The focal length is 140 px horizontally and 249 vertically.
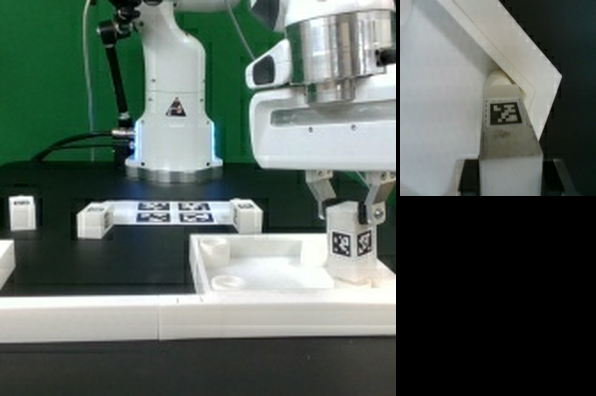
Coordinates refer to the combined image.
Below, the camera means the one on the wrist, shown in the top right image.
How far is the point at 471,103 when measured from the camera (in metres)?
0.16

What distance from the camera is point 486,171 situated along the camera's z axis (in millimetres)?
66

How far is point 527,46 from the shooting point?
5.10 inches

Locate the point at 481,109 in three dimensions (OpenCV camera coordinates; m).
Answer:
(-0.021, 0.009, 0.162)

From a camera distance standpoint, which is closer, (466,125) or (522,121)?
(522,121)

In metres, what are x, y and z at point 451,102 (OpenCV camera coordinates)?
(-0.054, 0.003, 0.155)

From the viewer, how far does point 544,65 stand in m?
0.14

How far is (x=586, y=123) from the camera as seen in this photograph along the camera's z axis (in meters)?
0.18

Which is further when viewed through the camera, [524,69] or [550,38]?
[550,38]

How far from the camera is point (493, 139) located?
0.07m

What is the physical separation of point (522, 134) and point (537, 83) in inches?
2.69

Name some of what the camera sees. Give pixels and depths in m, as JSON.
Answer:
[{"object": "slab", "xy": [444, 87], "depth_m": 0.152}, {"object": "leg", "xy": [509, 122], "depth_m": 0.083}]

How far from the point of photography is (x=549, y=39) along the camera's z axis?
0.16 meters

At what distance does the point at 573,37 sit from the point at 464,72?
0.425 ft

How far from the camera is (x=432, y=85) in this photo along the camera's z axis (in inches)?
5.92

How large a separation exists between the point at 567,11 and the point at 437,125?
16.5 cm

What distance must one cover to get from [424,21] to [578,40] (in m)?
0.17

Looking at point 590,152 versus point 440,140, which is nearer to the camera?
point 440,140
